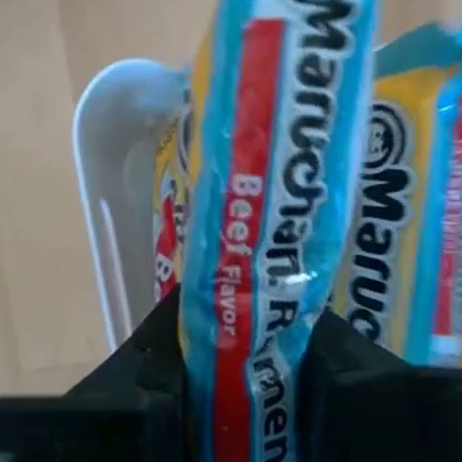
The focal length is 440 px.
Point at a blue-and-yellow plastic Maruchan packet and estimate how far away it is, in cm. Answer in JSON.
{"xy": [282, 126], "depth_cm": 6.7}
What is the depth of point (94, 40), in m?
0.204
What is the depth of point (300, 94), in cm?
6.6
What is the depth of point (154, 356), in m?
0.069
